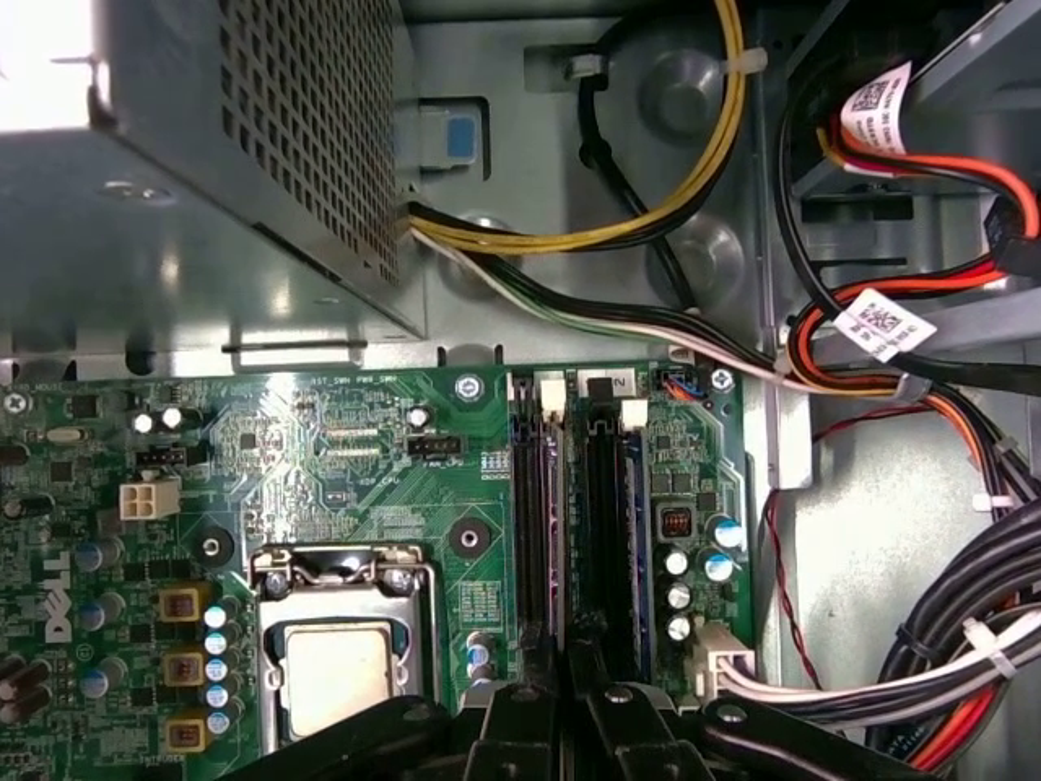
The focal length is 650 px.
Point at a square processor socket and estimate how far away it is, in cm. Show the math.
Pixel: (319, 698)
Endpoints: (286, 682), (393, 678)
Span in pixels = sqrt((393 - 286)^2 + (682 - 678)^2) = 107 px
True span ≈ 3.0 cm
Distance from the camera = focal length * true span / span in pixels = 650 * 3.0 / 107 = 18.2 cm
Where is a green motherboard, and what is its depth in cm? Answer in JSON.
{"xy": [153, 495], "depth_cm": 17.7}
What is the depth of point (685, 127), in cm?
19.8
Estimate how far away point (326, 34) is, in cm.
10.4
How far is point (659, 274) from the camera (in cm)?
19.5
